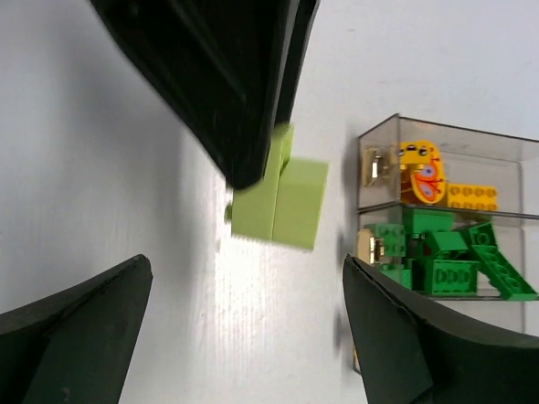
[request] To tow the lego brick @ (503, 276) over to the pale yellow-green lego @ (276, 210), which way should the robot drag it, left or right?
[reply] Left.
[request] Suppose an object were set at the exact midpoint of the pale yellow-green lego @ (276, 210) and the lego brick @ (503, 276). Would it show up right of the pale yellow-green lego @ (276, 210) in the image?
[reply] Yes.
